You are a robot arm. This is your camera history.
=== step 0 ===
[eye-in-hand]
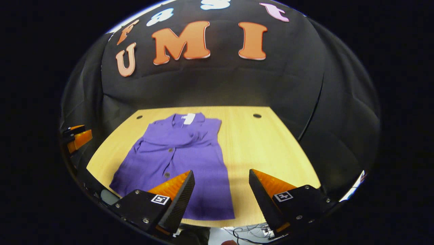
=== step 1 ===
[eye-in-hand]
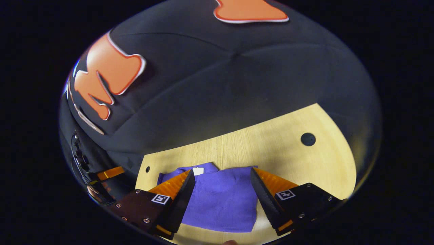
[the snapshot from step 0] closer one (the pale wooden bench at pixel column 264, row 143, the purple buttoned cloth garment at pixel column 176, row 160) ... The purple buttoned cloth garment
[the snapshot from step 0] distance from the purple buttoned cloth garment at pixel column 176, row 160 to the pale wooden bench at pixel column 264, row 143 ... 35.4 cm
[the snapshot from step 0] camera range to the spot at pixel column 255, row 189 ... 10.7 cm
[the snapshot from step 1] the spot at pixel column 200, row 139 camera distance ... 47.4 cm
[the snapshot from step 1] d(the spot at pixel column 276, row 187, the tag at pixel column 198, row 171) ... 34.0 cm
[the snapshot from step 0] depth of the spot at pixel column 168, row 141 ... 39.9 cm
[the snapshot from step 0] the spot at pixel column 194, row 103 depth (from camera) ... 73.2 cm
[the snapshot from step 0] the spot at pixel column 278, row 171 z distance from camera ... 29.4 cm
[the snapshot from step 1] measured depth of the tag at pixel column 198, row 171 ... 36.8 cm
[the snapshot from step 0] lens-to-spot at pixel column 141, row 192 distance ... 6.4 cm
